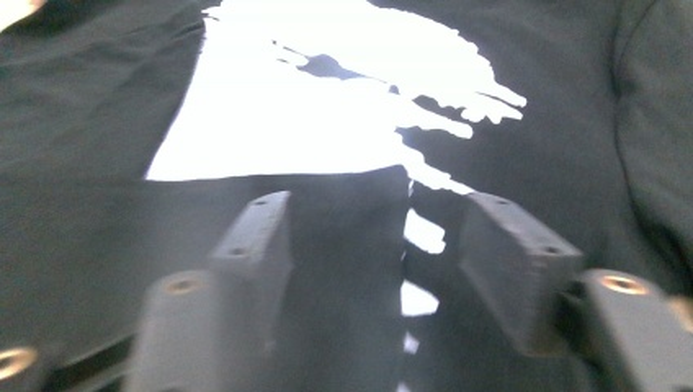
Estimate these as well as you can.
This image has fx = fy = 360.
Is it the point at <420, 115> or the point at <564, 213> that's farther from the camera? point at <420, 115>
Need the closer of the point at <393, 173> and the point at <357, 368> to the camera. point at <357, 368>
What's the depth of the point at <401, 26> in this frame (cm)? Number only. 21.0
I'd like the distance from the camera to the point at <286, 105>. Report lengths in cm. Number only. 18.2
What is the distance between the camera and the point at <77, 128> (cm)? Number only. 17.5
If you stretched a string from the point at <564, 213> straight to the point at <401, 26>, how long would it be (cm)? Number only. 13.9
